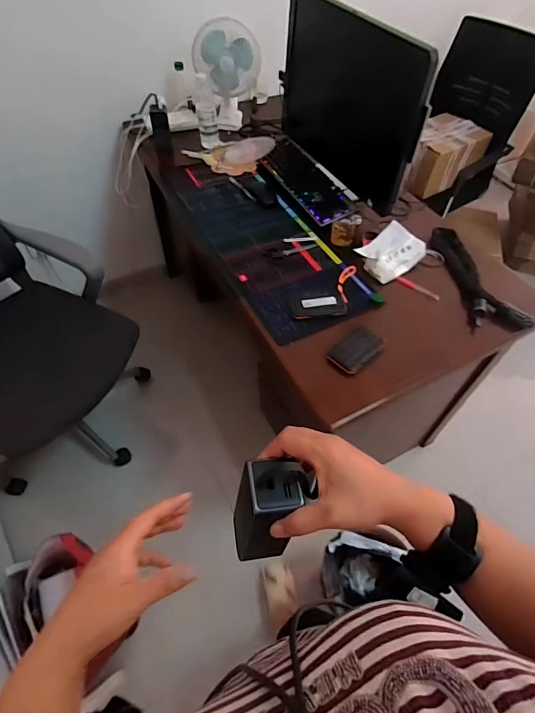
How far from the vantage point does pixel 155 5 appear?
1.385 m

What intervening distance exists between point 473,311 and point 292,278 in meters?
0.441

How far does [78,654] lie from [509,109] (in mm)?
2241

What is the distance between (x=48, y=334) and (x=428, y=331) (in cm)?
121.9

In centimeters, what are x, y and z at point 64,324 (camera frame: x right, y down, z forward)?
(-68.9, -11.1, 141.7)

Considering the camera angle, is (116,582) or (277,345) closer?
(116,582)

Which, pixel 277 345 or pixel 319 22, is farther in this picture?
pixel 319 22

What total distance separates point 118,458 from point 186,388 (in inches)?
18.06

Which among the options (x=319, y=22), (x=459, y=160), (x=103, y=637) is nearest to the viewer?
(x=103, y=637)

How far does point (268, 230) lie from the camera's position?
1.140 meters

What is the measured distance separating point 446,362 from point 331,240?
447 millimetres

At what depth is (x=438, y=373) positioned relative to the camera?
100.9 centimetres

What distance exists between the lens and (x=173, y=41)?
4.854 feet

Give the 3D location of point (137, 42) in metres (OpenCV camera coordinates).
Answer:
(-0.445, -1.083, 1.406)

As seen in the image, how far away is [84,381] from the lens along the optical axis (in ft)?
4.778

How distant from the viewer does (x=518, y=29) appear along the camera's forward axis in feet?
5.089

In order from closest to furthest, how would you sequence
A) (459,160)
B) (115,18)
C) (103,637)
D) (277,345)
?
(103,637)
(277,345)
(115,18)
(459,160)

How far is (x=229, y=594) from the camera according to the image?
1.729m

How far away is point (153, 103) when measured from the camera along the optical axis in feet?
4.176

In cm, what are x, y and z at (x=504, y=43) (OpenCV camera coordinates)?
(97.3, -128.6, 160.4)

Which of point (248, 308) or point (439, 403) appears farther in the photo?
point (439, 403)

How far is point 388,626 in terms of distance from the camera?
0.265m

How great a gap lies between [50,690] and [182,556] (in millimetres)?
1547
